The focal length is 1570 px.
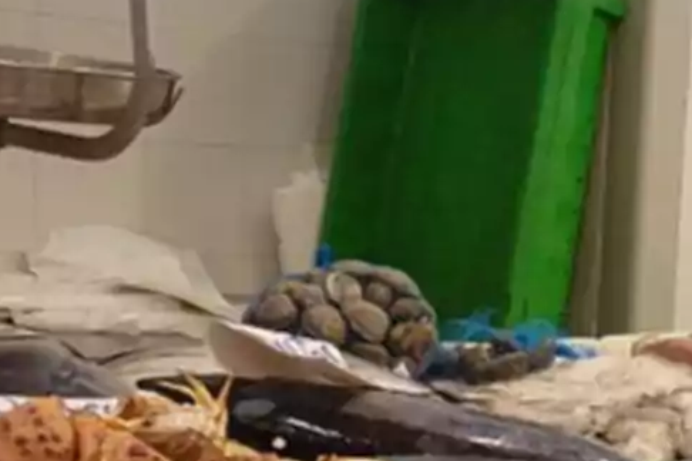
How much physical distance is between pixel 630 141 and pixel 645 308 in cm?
28

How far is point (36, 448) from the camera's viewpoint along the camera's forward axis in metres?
0.81

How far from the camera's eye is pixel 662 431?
125 cm

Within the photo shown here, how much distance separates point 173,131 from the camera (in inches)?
104

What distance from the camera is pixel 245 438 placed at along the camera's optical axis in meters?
1.03

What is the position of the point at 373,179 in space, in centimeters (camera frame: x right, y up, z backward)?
(5, 9, -281)

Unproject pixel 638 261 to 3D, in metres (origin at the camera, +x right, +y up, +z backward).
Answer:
(0.48, -0.05, -2.58)

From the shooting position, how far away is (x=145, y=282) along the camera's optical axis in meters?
2.39

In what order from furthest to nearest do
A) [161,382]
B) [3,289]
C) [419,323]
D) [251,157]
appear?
[251,157]
[3,289]
[419,323]
[161,382]

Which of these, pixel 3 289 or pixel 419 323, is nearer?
pixel 419 323

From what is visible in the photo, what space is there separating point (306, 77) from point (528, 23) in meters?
0.45

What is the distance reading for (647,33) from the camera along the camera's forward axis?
2572 millimetres

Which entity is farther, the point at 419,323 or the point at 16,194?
the point at 16,194

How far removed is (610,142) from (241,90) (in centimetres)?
64

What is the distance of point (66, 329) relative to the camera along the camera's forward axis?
87.2 inches

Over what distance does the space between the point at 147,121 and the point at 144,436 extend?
49cm

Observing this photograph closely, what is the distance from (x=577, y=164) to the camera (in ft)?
8.46

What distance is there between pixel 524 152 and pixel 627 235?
0.24 metres

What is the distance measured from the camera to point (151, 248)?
8.31ft

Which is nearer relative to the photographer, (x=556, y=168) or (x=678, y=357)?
(x=678, y=357)

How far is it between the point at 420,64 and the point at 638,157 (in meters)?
0.43

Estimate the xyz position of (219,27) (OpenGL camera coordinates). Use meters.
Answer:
(-0.21, 0.34, -2.69)

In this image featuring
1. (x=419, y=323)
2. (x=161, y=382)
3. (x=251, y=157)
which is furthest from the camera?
(x=251, y=157)
